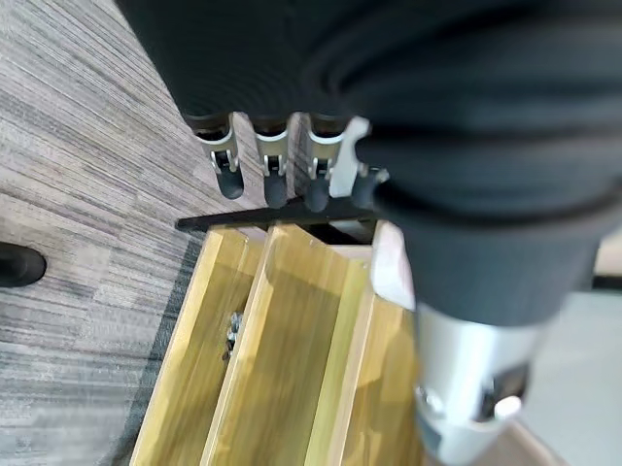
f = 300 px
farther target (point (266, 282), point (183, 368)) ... Point (183, 368).
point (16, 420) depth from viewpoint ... 17.8 inches.
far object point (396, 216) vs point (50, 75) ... Point (50, 75).
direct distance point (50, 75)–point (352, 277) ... 23.0 inches.
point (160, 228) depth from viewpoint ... 23.3 inches.
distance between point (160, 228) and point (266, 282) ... 11.5 inches.
